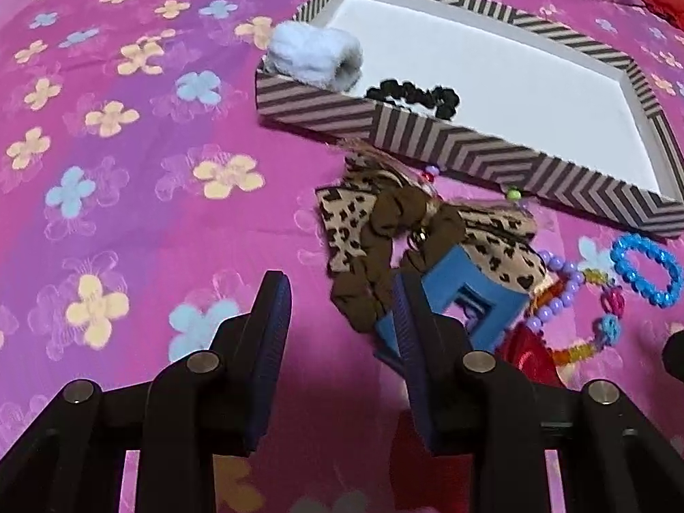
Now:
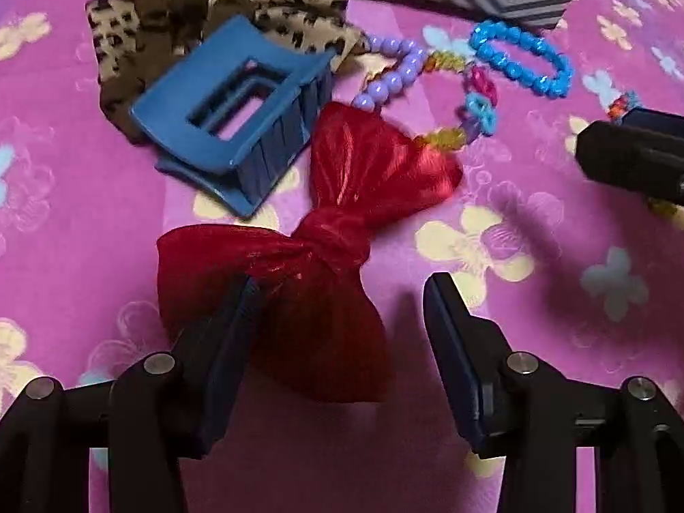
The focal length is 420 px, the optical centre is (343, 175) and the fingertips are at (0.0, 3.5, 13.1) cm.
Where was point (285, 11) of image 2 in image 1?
[488, 235]
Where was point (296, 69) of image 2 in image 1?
[501, 305]
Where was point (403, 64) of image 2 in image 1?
[565, 290]
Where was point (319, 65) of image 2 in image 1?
[519, 309]
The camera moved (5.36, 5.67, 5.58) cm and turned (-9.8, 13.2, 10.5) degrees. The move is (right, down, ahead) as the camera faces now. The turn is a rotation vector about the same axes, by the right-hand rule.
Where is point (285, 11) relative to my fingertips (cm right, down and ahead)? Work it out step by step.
Match in image 1: (488, 235)
Lens distortion: too large to triangulate
Depth ~ 17.4 cm
Right of the camera ~ -2.6 cm
Down from the camera ~ -7.2 cm
Offset = (right, down, depth) - fingertips = (-2.6, -7.2, 17.4) - (0.0, 3.5, 13.1) = (-2.6, -10.7, 4.3) cm
If I closed now, would that point be between the fingertips? no
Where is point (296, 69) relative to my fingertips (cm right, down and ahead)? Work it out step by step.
Match in image 1: (501, 305)
Lens distortion: too large to triangulate
Depth ~ 14.9 cm
Right of the camera = (x - centre x) * depth / focal length = (296 - 343) * 14.9 / 420 = -1.7 cm
Down from the camera = (y - centre y) * depth / focal length = (69 - 175) * 14.9 / 420 = -3.8 cm
Offset = (right, down, depth) - fingertips = (-1.7, -3.8, 14.9) - (0.0, 3.5, 13.1) = (-1.7, -7.3, 1.8) cm
If I closed now, would that point be between the fingertips? no
